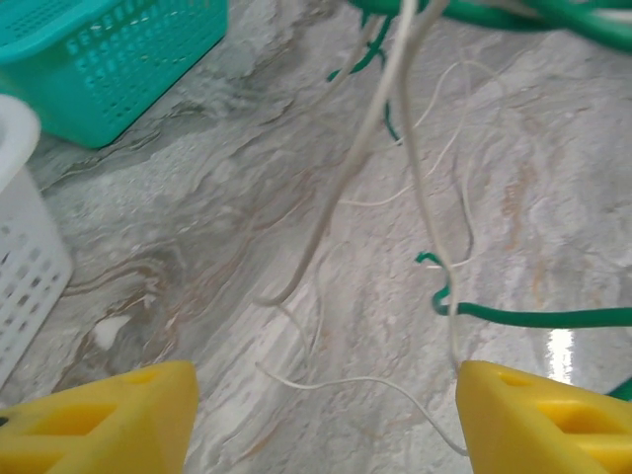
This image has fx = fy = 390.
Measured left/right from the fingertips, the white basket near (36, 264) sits 6 inches to the left.
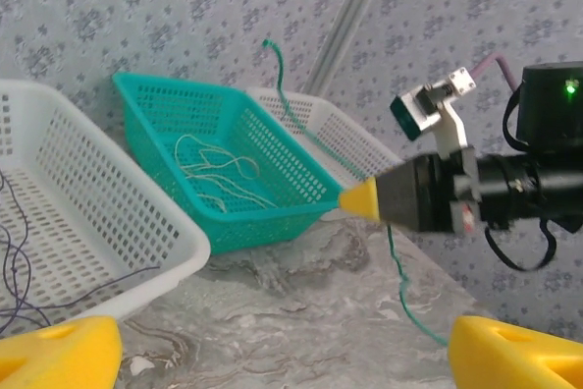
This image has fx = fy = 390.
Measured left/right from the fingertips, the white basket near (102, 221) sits 8 inches to the left.
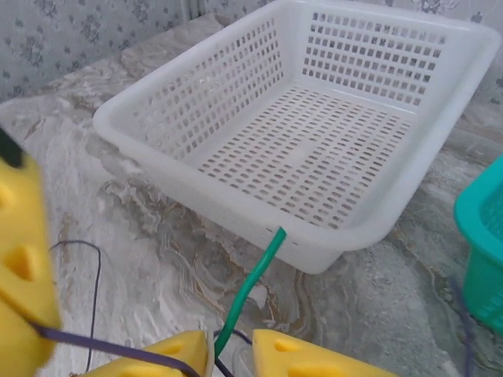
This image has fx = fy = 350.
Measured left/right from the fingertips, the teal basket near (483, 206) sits 6 inches to the right.
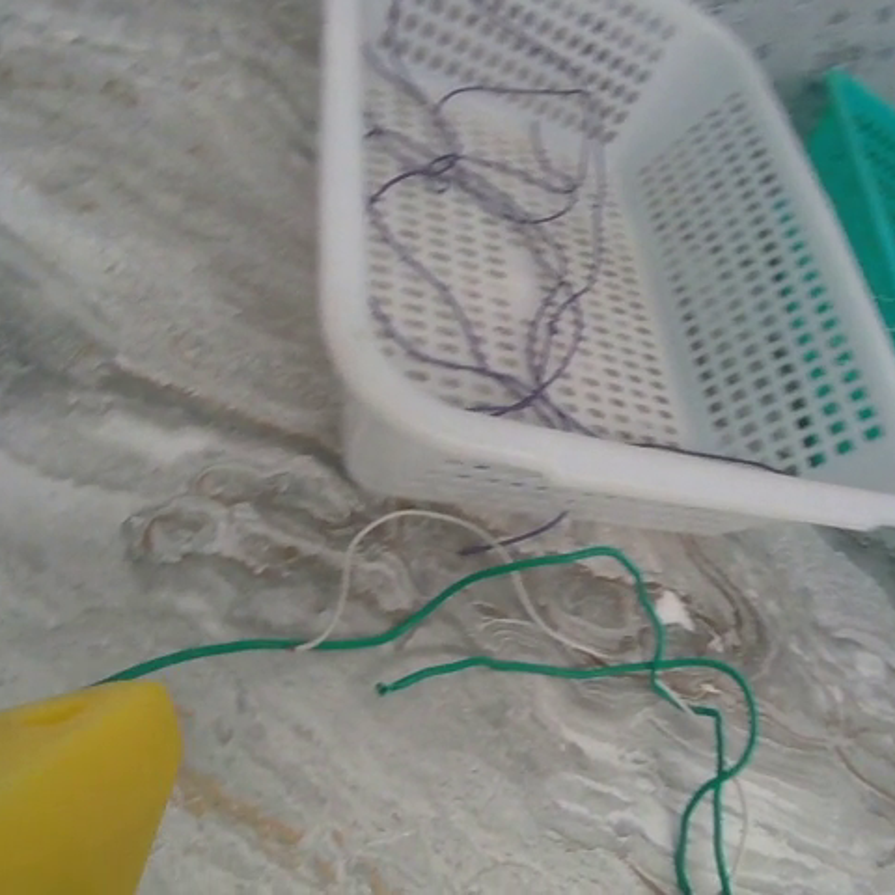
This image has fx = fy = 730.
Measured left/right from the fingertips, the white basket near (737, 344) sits 4 inches to the right.
